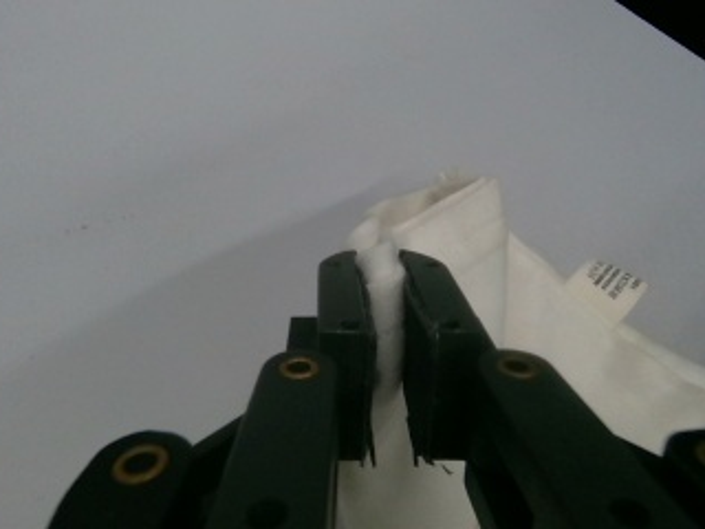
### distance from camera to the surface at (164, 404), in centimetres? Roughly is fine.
15 cm.

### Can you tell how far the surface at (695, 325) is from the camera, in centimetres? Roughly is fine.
22 cm.

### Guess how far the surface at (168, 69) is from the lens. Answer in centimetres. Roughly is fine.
24 cm.

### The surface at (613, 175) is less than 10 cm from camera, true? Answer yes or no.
No.

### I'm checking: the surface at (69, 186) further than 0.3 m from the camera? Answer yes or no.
No.

